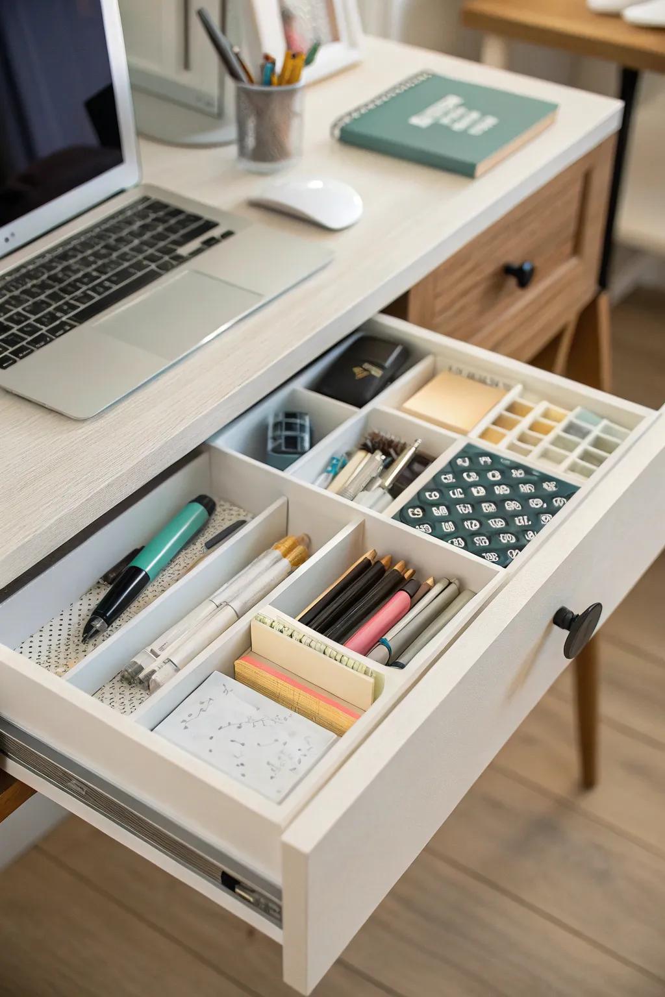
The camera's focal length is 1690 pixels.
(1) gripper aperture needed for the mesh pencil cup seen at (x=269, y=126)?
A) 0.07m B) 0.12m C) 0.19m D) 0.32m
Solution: A) 0.07m
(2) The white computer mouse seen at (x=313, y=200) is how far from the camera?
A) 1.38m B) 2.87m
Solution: A) 1.38m
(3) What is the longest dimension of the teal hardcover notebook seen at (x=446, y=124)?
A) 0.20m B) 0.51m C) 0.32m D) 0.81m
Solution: A) 0.20m
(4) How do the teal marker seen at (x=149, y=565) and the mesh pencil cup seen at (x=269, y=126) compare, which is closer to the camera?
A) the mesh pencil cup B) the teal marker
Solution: B) the teal marker
